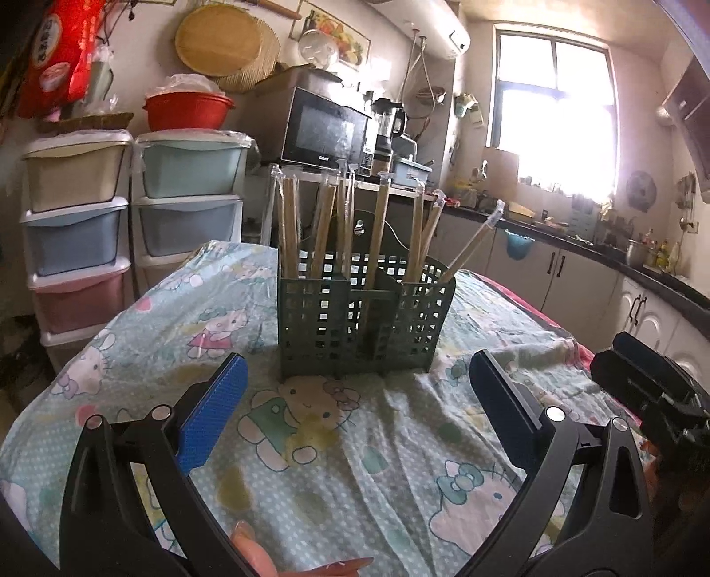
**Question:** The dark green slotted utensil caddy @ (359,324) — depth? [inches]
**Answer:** 10.1 in

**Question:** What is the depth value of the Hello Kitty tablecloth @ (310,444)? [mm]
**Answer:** 183 mm

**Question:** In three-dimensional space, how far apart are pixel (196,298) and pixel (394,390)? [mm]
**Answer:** 312 mm

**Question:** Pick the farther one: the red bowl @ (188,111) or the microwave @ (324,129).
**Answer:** The microwave

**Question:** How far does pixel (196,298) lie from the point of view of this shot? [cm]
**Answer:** 36.8 cm

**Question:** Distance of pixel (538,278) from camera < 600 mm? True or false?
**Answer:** False

